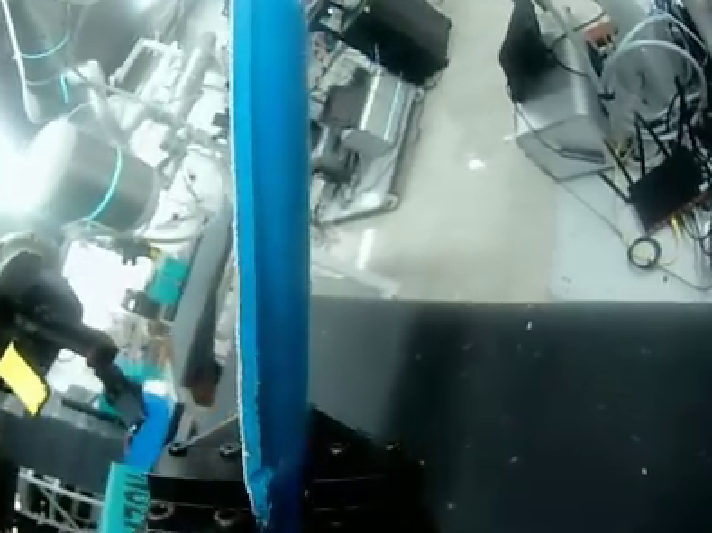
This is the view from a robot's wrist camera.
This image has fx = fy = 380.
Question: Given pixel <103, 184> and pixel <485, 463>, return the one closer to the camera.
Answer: Pixel <485, 463>

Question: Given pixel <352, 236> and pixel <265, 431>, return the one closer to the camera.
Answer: Pixel <265, 431>

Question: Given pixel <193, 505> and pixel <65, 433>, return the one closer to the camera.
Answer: Pixel <193, 505>

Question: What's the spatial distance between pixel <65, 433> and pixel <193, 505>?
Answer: 72.7 inches

